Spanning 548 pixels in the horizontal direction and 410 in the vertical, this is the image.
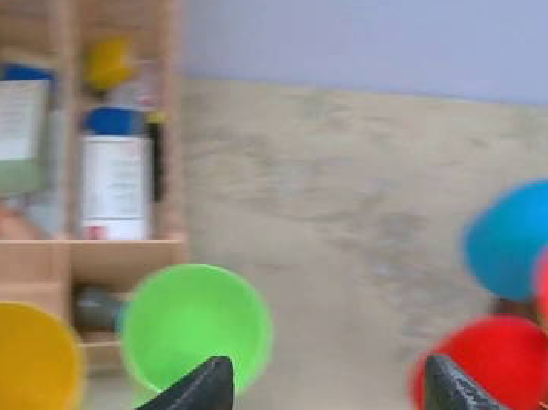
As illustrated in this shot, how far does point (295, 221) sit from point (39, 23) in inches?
11.65

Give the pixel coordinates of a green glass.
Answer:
[195, 324]

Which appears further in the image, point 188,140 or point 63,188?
point 188,140

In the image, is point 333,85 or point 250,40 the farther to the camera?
point 333,85

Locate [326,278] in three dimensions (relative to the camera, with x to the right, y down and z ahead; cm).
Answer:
(5.0, 7.1, 56.9)

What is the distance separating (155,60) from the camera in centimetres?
64.3

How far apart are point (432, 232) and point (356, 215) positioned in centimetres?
8.5

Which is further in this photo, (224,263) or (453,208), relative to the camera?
(453,208)

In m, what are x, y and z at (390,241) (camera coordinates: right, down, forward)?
(0.121, 0.038, 0.608)

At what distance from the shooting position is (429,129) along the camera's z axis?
709 millimetres

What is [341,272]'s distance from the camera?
577mm

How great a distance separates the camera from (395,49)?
68.1 cm

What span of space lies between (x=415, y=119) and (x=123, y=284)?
1.298 ft

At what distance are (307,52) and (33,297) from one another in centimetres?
37.5

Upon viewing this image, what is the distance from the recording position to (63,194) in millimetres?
490

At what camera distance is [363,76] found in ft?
2.323

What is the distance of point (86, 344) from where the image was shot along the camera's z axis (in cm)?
45.1

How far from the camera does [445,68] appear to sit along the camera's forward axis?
712 mm
